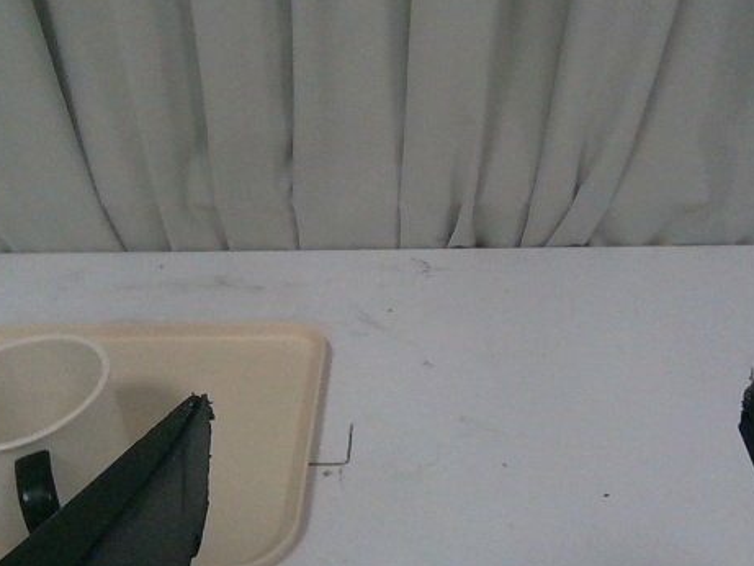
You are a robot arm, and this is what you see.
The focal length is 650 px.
[request] Please estimate how far the mug seen at 25,462 lies ahead of the gripper tips along its pointing axis.
[reply] ~15.1 centimetres
[request] Relative to the hand, does the mug seen at 25,462 fall on the left or right?
[reply] left
[request] wrist cam: the mug seen at 25,462 above or below the jaws' center line, how far
[reply] down by 18.3 centimetres
